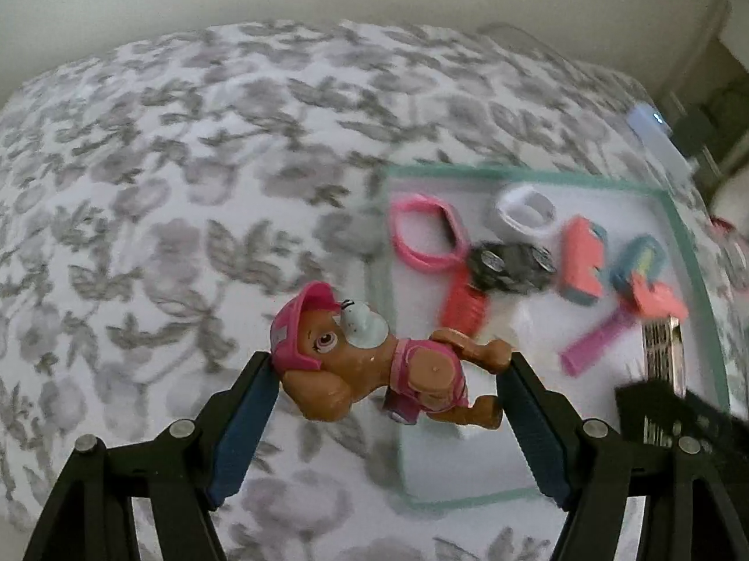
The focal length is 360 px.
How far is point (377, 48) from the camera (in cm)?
38.2
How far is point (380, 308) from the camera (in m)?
0.241
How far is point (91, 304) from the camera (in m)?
0.222
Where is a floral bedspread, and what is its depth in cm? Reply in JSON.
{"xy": [123, 235], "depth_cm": 25.2}
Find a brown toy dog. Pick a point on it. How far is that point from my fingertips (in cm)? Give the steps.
Where the fingertips would meet: pixel (384, 357), depth ≈ 13.1 cm
Brown toy dog: pixel (333, 351), depth ≈ 9.7 cm
Ahead = object depth - fingertip depth = 9.7 - 13.1 = -3.4 cm
Right of the fingertips ≈ -1.4 cm
Down from the fingertips ≈ -1.0 cm
Total distance = sqrt(ahead^2 + right^2 + down^2) = sqrt((-3.4)^2 + (-1.4)^2 + (-1.0)^2) = 3.8 cm
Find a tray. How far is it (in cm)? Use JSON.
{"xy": [439, 456], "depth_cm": 19.7}
